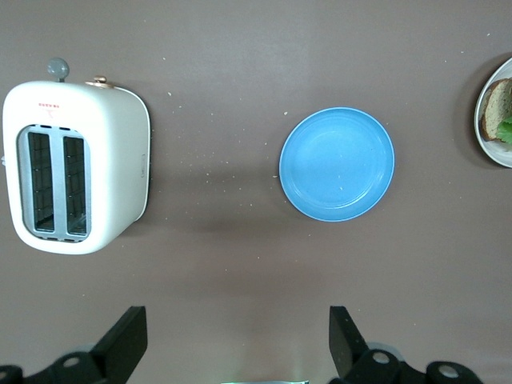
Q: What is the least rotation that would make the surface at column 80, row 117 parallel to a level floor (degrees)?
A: 3
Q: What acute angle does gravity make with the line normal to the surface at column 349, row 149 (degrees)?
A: 3
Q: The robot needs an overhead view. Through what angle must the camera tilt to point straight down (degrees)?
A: 15
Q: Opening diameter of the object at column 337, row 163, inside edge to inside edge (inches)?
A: 7
